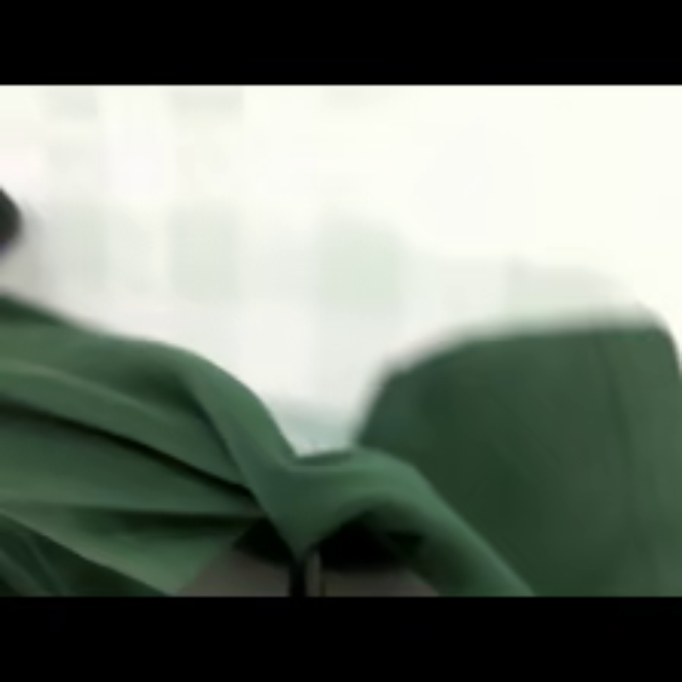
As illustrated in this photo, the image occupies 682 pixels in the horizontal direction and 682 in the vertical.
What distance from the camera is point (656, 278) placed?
245 mm

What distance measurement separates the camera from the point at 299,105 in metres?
0.300

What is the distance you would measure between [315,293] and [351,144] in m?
0.065

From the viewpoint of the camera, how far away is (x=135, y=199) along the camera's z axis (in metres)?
0.350

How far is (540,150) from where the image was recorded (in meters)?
0.258

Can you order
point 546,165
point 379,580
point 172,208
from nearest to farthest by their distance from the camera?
point 379,580 → point 546,165 → point 172,208

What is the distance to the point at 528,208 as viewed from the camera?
0.262 metres

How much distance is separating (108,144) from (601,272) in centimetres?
24.2

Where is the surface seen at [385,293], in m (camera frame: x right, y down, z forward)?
(0.038, -0.036, 0.295)

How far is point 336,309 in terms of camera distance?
307 mm

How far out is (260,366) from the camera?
0.330m

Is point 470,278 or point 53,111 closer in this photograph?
point 470,278

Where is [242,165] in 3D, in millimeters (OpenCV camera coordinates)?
(-25, -97, 318)

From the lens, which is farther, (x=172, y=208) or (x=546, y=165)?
(x=172, y=208)

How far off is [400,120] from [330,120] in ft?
0.102

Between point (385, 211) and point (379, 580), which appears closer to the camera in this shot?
point (379, 580)

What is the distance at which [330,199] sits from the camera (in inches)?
11.84

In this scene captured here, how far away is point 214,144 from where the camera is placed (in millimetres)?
323

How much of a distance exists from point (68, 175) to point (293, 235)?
0.139m

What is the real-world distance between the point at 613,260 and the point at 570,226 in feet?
0.063

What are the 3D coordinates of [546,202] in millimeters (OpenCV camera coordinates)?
(93, -66, 259)

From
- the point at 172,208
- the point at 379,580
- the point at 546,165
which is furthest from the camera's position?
the point at 172,208

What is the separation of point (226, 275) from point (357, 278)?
0.067 meters
